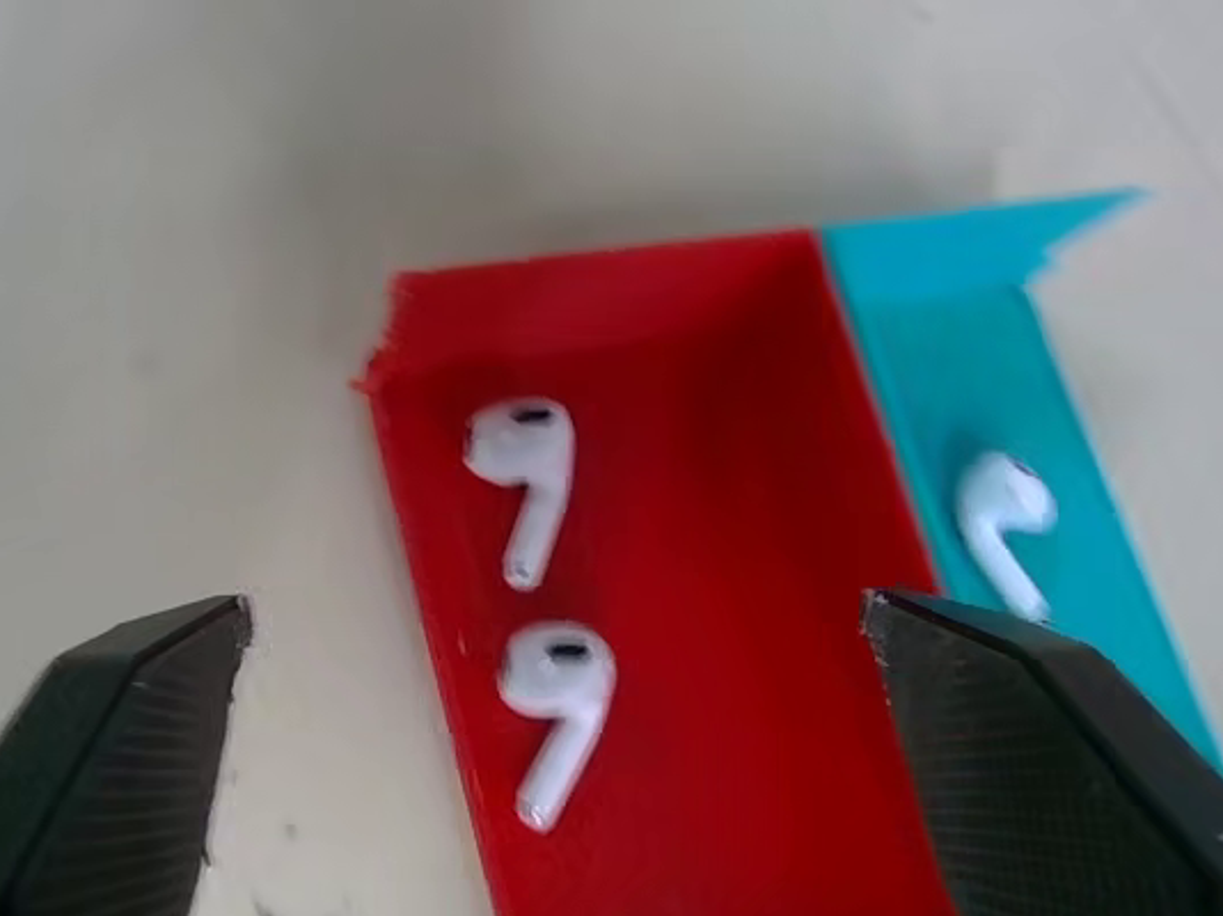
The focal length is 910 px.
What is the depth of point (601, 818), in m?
0.162
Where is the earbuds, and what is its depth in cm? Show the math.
Pixel: (523, 475)
Endpoints: (519, 399), (519, 589)
Size in the image = 589 - 399 = 190 px
Physical size ≈ 3.7 cm
Distance = focal length * physical size / size in the image = 910 * 3.7 / 190 = 17.7 cm
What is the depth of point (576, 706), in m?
0.161
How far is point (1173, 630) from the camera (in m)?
0.186
